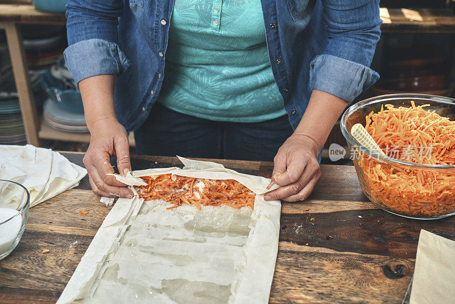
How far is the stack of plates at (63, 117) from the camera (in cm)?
242.8
